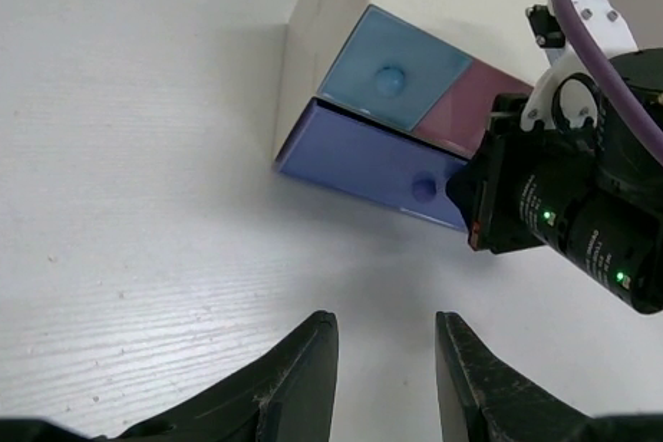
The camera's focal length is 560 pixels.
What's the straight-line gap from fingertip to the violet-blue drawer at column 356, row 158? Tell me briefly. My estimate: 12 inches.
